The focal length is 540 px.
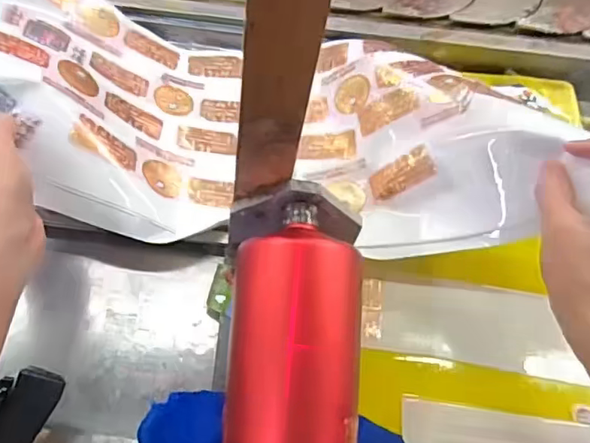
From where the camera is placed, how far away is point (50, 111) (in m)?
0.420

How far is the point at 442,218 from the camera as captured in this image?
47.9cm

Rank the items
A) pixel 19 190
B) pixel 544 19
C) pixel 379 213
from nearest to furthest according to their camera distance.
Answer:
pixel 19 190 < pixel 379 213 < pixel 544 19

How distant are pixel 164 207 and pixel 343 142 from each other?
0.182 meters

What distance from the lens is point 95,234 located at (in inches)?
17.36

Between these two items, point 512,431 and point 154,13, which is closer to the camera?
point 512,431

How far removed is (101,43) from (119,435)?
36.1 centimetres

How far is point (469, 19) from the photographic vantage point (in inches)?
25.39

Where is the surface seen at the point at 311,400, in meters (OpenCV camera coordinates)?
(0.009, 0.106, 0.327)

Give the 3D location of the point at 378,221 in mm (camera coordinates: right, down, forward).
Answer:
(73, -1, 492)

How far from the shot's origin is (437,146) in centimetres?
47.0

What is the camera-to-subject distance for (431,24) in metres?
0.626

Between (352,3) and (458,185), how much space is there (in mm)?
277

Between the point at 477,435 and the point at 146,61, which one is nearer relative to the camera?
the point at 477,435

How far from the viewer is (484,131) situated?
0.453 meters

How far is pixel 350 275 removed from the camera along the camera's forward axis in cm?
35.2

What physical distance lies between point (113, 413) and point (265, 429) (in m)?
0.152

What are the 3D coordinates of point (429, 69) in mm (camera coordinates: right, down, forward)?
(123, -141, 506)

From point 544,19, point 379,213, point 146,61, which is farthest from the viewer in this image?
point 544,19

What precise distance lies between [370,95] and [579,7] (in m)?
0.334

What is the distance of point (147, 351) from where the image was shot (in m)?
0.433

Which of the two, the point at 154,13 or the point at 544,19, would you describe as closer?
the point at 154,13
